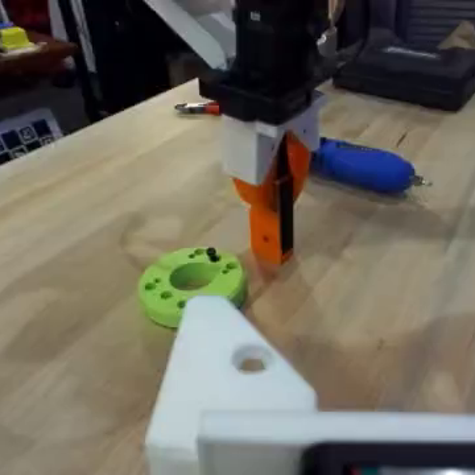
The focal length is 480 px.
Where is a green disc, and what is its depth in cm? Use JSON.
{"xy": [186, 276], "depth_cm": 41.9}
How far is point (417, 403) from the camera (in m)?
0.335
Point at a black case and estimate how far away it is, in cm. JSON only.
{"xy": [433, 78], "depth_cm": 74.9}
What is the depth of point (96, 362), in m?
0.359
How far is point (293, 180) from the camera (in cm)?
41.6
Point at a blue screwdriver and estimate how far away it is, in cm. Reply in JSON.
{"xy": [362, 166], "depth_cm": 54.4}
